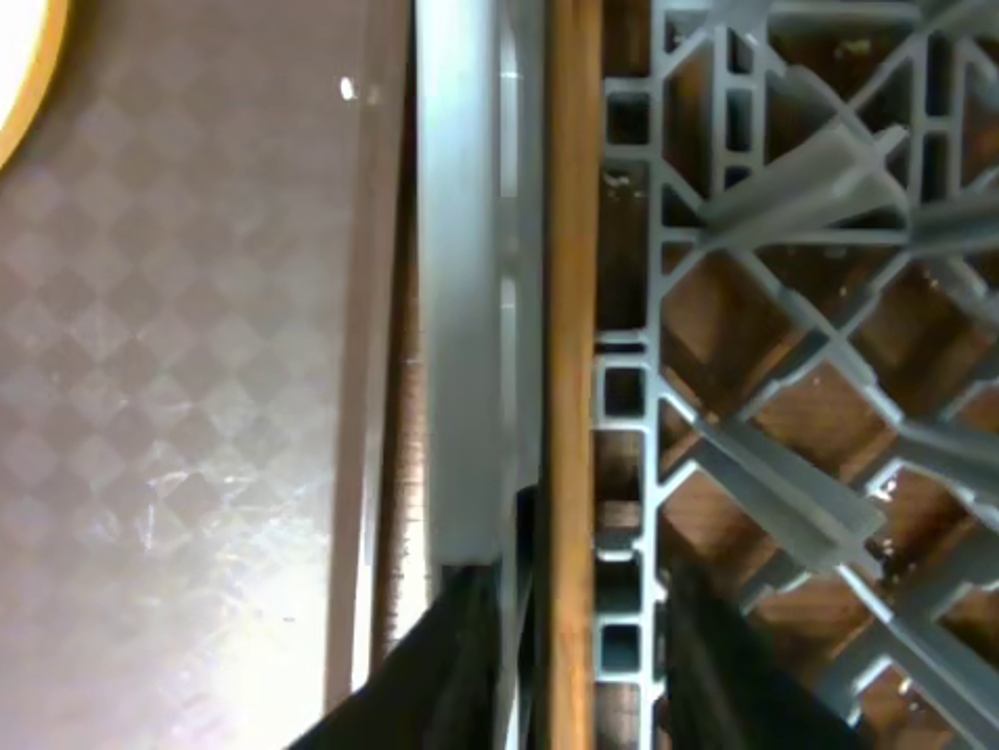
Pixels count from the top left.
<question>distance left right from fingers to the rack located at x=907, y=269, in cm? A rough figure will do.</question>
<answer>9 centimeters to the right</answer>
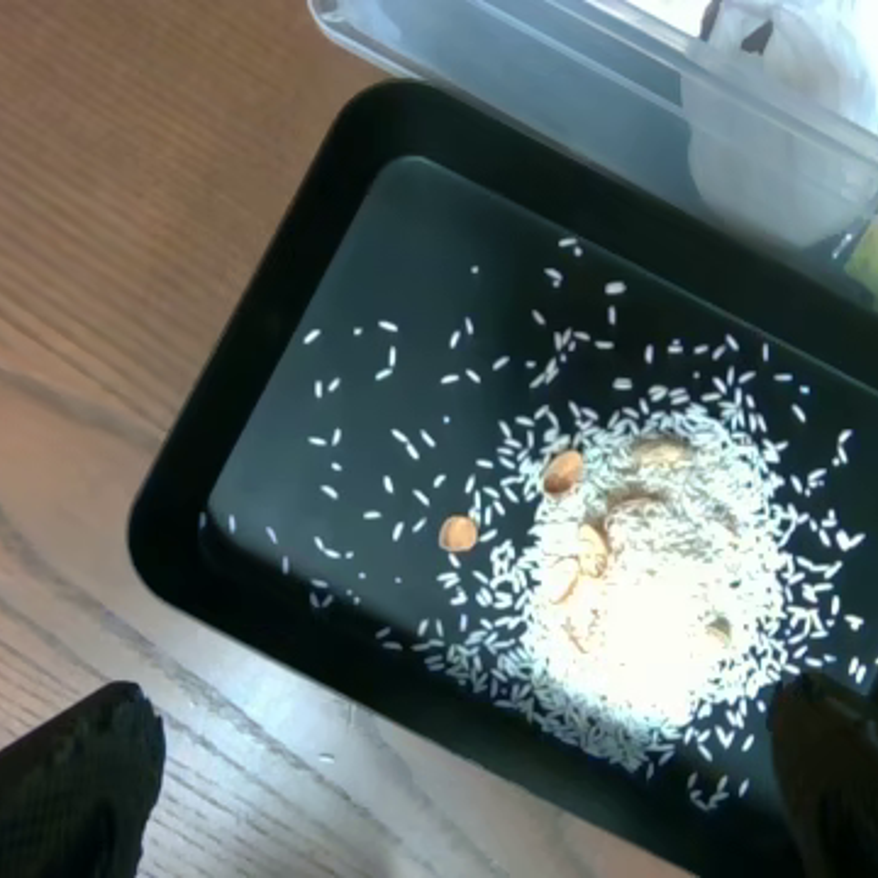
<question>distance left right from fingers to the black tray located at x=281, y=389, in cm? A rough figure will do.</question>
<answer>6 centimeters to the left</answer>
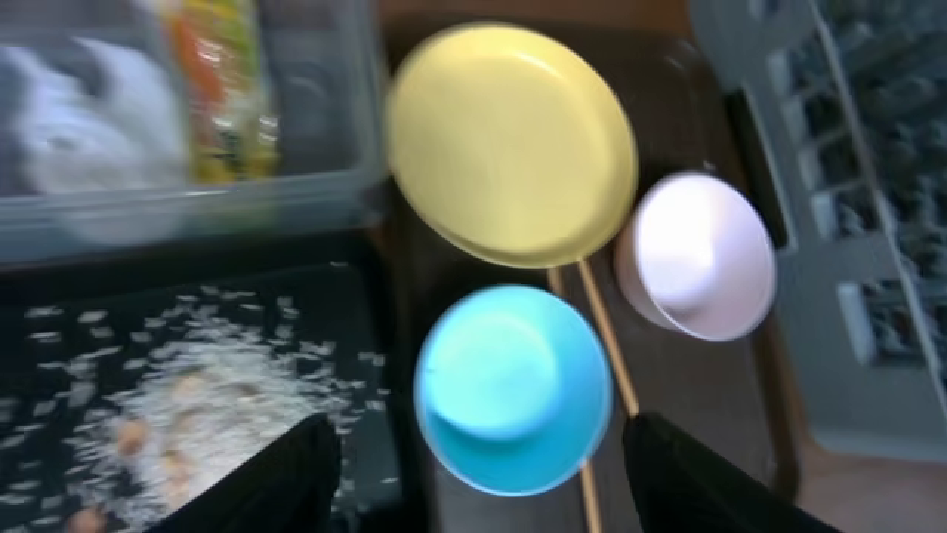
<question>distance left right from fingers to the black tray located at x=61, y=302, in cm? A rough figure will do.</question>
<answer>23 centimeters to the left</answer>
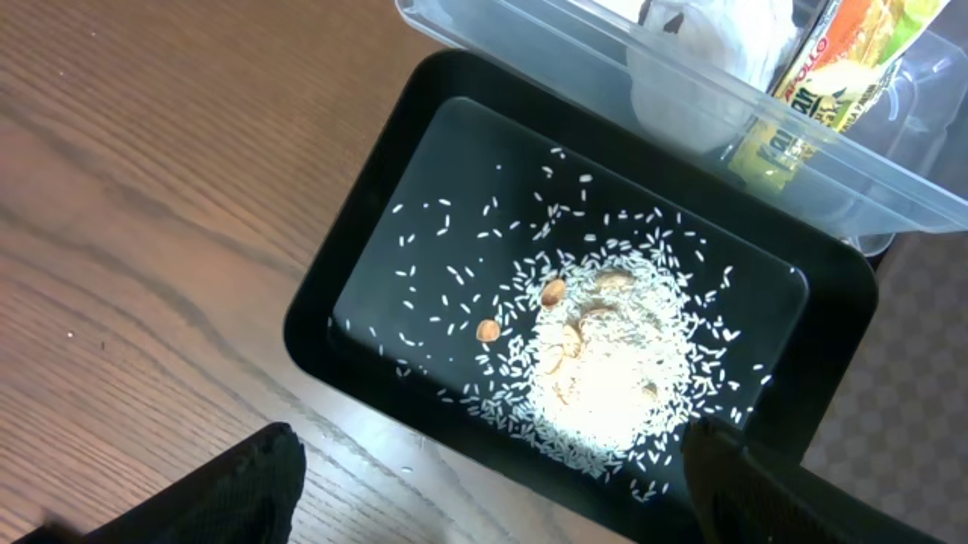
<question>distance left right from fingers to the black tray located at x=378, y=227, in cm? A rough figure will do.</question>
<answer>6 centimeters to the left</answer>
